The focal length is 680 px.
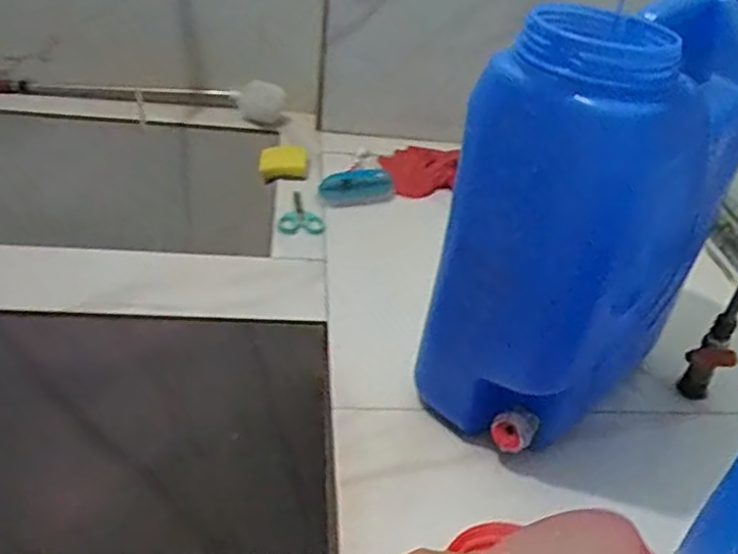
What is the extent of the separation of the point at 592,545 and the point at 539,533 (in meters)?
0.04

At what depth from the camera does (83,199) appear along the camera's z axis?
134.2cm

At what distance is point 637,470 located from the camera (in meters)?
0.73

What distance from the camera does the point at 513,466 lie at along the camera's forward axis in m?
0.69

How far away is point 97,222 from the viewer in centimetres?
138.1

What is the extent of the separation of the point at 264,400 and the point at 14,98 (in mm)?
711

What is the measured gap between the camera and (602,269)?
0.56 meters

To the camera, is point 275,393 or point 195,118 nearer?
point 275,393

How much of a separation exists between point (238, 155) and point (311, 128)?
5.87 inches

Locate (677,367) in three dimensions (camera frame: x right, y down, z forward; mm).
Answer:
(365, 107, 809)

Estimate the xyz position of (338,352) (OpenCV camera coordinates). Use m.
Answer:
(-0.037, 0.093, 0.845)

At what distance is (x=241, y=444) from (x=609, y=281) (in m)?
0.63

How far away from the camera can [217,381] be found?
0.91 metres

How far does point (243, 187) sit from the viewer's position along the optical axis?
133.3 cm

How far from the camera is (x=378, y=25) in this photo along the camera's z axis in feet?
3.85

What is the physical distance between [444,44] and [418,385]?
0.74 metres

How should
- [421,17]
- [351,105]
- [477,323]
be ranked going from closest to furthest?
[477,323], [421,17], [351,105]

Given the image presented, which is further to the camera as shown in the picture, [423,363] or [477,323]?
[423,363]

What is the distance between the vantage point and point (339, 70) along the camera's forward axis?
4.116 ft

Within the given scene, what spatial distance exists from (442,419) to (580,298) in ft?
0.74

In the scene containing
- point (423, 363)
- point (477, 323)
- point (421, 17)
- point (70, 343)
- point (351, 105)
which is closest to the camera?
point (477, 323)

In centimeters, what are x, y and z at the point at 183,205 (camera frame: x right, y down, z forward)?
(-37.1, -14.2, 136.6)

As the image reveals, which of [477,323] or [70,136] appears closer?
[477,323]
